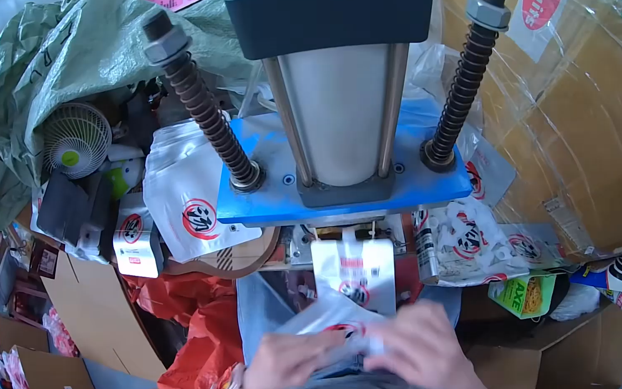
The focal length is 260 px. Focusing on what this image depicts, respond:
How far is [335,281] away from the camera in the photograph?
0.39 metres

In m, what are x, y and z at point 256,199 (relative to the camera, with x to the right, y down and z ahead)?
(-0.048, 0.005, 0.224)

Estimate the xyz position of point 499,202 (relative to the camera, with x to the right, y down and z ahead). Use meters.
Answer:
(0.269, 0.017, 0.293)

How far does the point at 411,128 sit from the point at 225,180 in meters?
0.19

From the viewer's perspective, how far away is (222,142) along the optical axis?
0.582 feet

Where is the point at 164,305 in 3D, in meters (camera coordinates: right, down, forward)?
(-0.613, 0.473, 0.870)

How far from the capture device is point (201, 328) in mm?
797

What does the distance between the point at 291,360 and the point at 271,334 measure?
4.2 cm

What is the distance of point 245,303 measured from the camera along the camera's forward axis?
502 millimetres

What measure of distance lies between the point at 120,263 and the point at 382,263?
1.809 feet

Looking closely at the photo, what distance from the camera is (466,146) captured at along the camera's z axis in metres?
0.28

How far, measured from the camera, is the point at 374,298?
358 mm

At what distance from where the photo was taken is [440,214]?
1.316 ft

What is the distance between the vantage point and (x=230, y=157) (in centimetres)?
19.7

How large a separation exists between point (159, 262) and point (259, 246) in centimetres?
22.5

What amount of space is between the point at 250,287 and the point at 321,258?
21.4cm

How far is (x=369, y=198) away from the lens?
0.21 m
